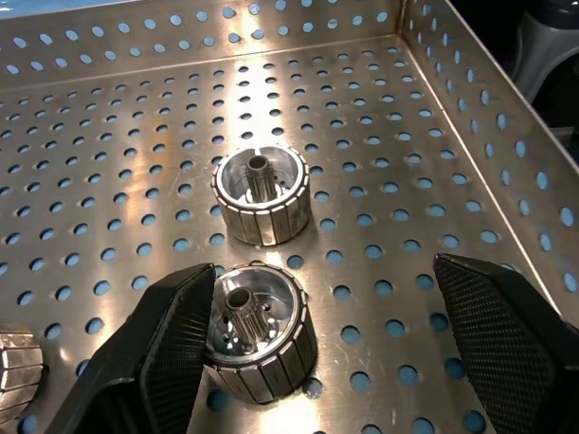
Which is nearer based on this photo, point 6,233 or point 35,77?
point 6,233

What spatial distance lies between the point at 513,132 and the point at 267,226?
3.73 inches

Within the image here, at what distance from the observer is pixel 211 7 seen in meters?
0.20

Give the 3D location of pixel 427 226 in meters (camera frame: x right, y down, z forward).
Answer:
(0.054, 0.004, 0.145)

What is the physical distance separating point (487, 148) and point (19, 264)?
0.20 m

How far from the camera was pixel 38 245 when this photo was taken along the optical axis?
155mm

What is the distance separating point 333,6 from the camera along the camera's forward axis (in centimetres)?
21.1

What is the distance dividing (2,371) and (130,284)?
0.05 meters

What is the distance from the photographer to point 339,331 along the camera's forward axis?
4.86 inches

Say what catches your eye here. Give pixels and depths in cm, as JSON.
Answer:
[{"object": "small shiny ribbed metal roller", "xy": [260, 333], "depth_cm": 9.9}]

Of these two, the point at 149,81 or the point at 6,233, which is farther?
the point at 149,81

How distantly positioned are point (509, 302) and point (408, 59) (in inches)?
7.00

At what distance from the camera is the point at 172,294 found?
8.2 centimetres

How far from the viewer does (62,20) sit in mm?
204

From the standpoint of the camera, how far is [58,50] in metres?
0.21

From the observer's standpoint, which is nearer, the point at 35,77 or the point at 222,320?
the point at 222,320

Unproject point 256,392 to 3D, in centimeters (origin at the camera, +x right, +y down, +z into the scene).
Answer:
(-0.9, 4.9, 10.4)

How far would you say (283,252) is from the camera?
0.14 meters
